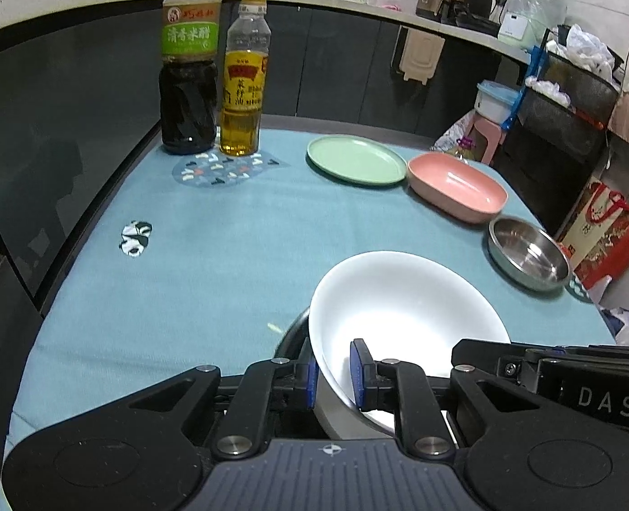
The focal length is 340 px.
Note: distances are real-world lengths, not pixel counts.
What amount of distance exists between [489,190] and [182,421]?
19.51 inches

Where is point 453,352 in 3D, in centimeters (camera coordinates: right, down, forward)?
(6.7, 4.7, 15.1)

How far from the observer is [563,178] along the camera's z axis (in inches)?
36.46

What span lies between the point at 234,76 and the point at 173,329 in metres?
0.301

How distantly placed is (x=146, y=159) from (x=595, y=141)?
1.213m

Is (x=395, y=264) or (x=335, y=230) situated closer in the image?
(x=395, y=264)

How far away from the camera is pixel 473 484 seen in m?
0.044

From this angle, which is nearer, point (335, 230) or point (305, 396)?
point (305, 396)

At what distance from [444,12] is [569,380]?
1.972 m

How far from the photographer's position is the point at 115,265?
0.268 m

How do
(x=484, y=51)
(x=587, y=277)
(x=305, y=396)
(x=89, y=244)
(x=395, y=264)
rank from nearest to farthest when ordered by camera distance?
(x=305, y=396) < (x=395, y=264) < (x=89, y=244) < (x=587, y=277) < (x=484, y=51)

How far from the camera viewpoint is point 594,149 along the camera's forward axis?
0.801 metres

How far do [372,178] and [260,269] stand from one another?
22.2 centimetres

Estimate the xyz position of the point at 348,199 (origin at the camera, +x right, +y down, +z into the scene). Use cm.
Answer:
(3.9, -6.5, 39.2)

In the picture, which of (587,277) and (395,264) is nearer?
(395,264)

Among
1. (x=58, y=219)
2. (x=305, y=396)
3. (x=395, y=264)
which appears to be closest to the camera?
(x=305, y=396)

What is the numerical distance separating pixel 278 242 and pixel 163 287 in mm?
115

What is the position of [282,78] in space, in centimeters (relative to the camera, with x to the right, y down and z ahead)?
(-16.8, -90.0, 155.1)

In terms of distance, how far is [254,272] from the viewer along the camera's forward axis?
28.7cm

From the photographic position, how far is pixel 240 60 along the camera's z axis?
1.148ft

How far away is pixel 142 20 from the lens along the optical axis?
48.4 cm

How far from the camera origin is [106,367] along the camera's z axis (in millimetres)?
198

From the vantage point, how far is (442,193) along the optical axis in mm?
382
